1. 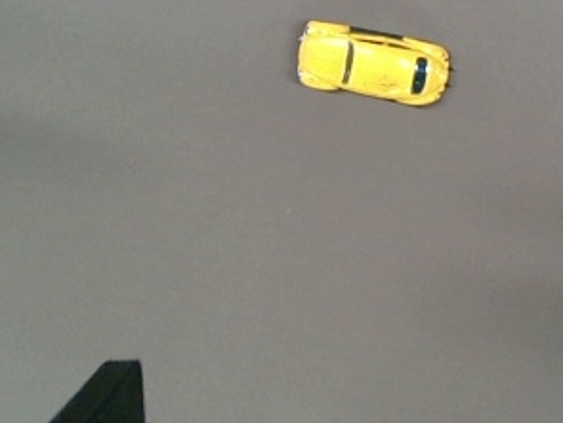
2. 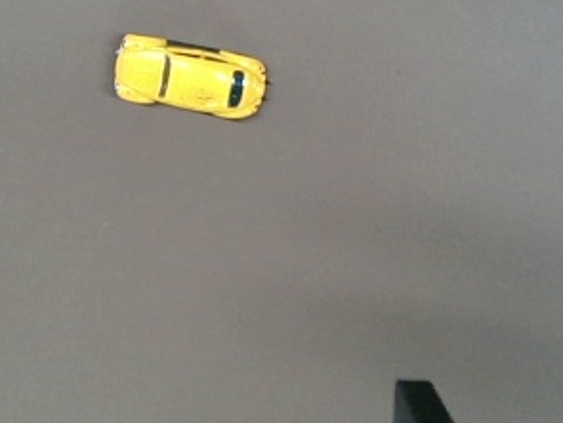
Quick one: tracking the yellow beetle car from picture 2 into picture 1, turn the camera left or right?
right
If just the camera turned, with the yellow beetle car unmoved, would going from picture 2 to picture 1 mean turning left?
yes
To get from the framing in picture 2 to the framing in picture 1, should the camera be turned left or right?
left
